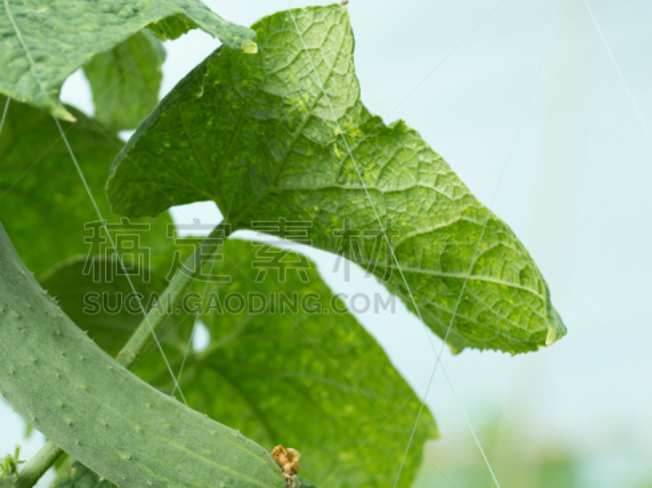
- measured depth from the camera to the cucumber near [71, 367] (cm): 32.2
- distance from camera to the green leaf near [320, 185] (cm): 35.5
